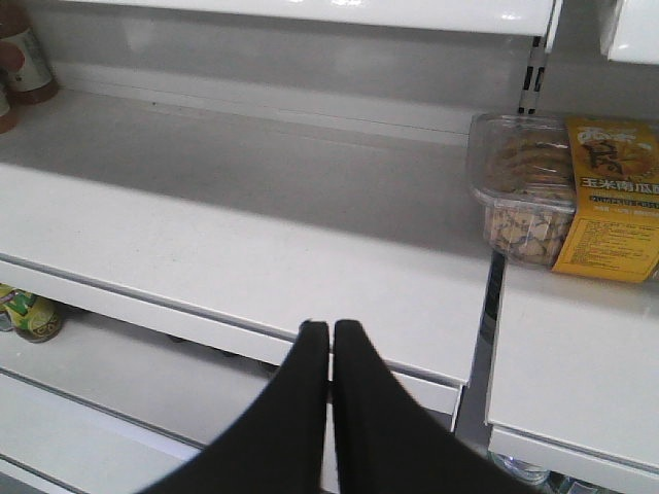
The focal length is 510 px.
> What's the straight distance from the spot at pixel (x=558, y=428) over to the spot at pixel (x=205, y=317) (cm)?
Roughly 29.5 cm in a straight line.
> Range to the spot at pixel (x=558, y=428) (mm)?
Roughly 356 mm from the viewpoint.
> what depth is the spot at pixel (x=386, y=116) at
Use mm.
666 mm.
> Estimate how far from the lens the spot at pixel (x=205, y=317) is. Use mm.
Depth: 460 mm.
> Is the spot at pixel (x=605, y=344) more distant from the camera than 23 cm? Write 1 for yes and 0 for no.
1
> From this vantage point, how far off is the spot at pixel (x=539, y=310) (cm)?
43.8 cm, roughly.
